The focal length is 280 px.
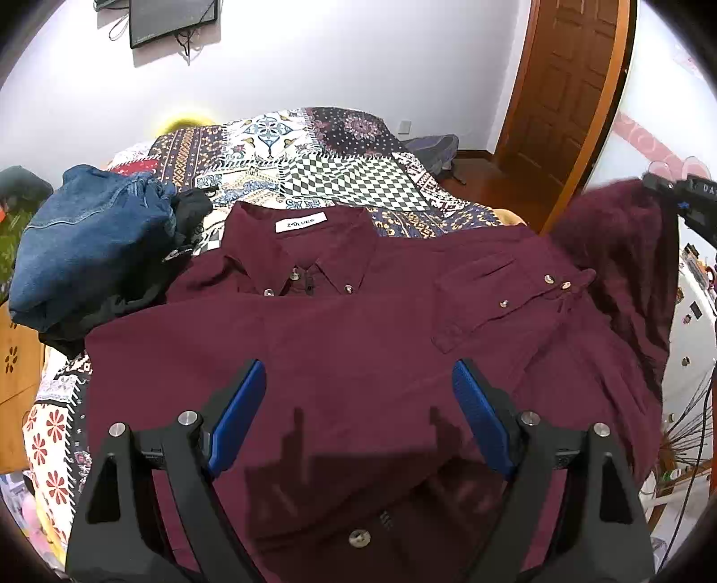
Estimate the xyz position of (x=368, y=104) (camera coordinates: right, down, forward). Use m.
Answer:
(0.047, -1.004, 1.267)

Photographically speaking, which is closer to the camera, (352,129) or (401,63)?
(352,129)

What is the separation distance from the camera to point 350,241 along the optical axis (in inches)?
12.44

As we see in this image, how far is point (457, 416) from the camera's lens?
0.175 meters

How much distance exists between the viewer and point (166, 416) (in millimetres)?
149

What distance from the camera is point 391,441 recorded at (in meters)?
0.165

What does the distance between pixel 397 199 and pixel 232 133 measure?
0.391 m

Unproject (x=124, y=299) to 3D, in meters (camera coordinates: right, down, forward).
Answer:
(-0.237, 0.011, 0.202)

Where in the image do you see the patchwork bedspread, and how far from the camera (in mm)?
(323,153), 516 mm

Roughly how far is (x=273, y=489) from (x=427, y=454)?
10.1 cm

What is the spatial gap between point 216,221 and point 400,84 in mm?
1450

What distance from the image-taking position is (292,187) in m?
0.408

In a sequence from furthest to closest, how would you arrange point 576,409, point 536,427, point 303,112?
point 303,112 → point 576,409 → point 536,427

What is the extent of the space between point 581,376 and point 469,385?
170mm

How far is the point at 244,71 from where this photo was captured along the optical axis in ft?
2.851

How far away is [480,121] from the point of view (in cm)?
161.8

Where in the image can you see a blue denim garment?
(90, 242)

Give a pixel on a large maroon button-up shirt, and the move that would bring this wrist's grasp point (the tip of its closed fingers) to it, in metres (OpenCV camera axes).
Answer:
[341,341], offset (-0.016, 0.012, 0.108)

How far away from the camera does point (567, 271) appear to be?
258mm

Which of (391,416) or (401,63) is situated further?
(401,63)

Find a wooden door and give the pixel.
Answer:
[569, 90]
